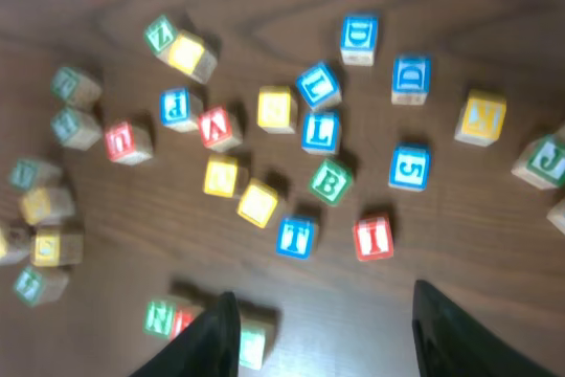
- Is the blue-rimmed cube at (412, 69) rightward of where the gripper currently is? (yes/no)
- yes
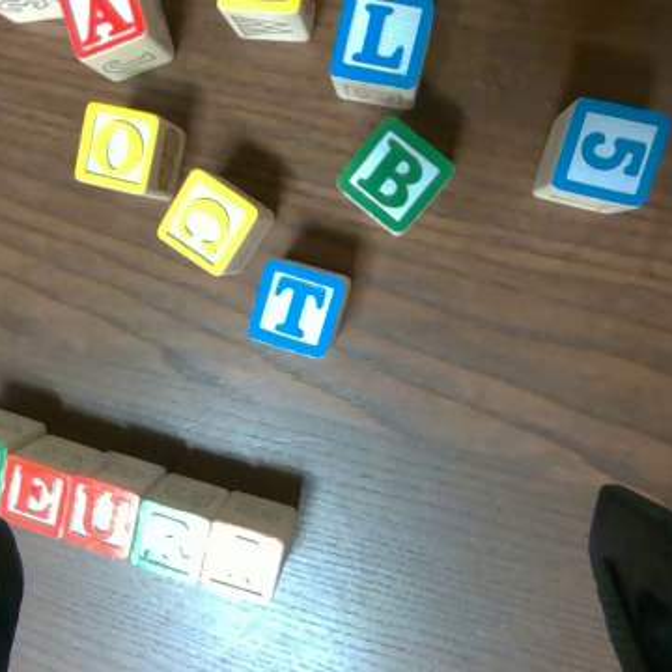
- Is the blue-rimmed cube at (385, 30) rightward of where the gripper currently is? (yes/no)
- yes
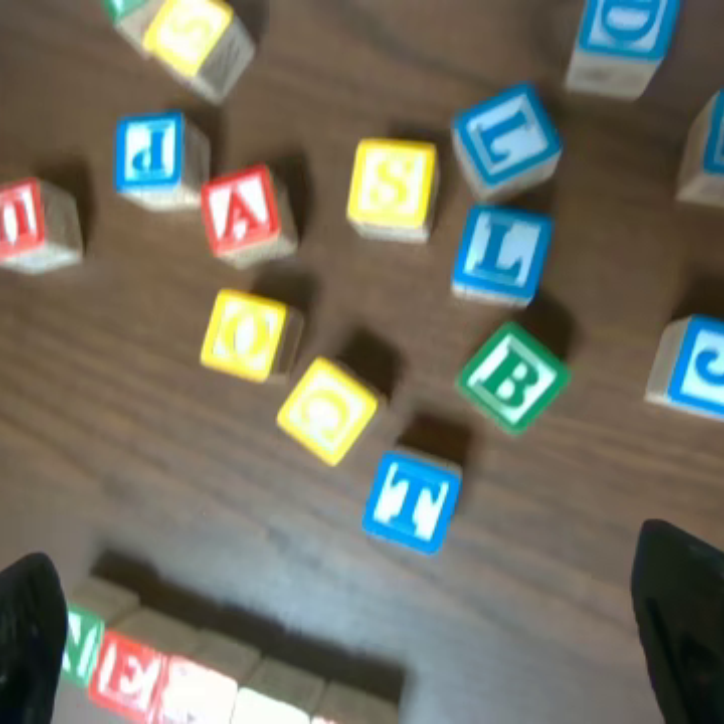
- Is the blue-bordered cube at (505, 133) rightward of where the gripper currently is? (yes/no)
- yes
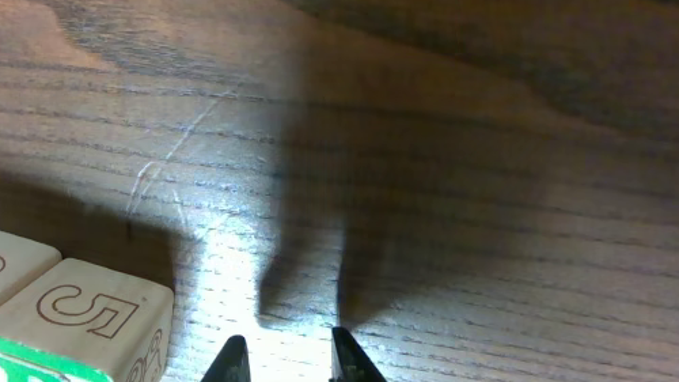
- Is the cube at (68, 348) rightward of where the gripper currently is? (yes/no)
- no
